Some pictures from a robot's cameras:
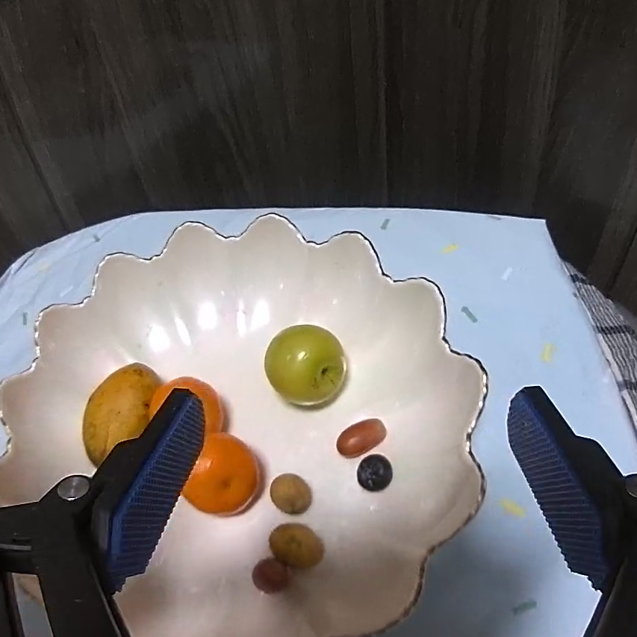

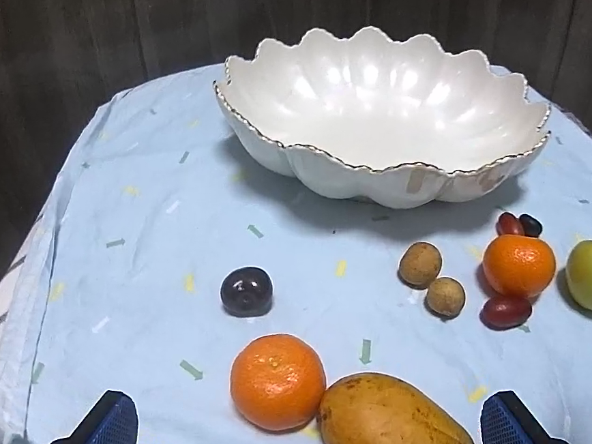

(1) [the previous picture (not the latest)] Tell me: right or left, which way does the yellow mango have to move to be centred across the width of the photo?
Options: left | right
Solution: right
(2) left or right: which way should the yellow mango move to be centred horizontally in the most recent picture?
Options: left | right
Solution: left
